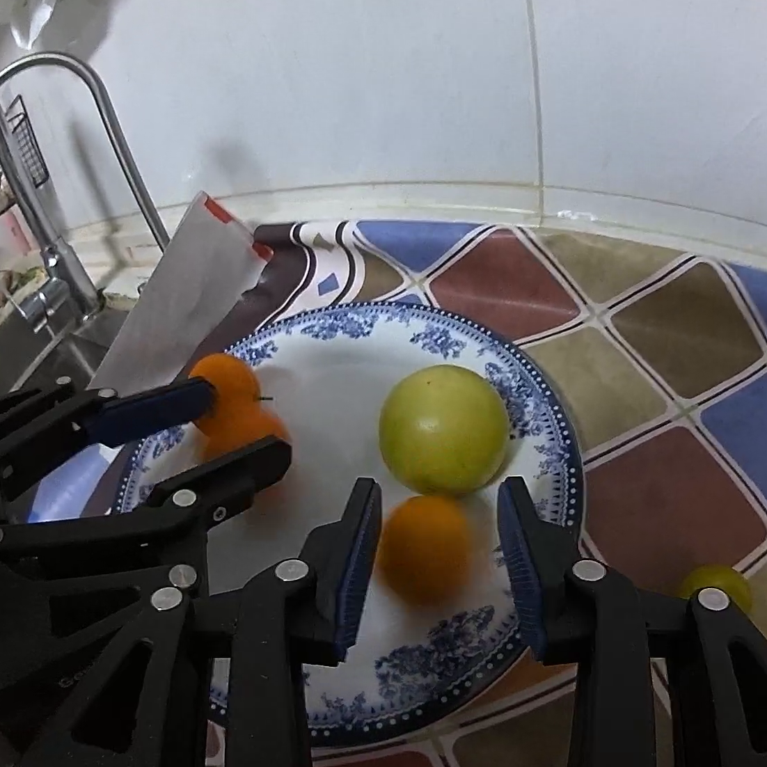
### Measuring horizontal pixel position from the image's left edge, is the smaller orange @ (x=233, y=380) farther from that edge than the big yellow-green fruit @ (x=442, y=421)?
no

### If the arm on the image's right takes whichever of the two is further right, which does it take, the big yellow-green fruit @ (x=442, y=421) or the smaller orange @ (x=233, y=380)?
the big yellow-green fruit

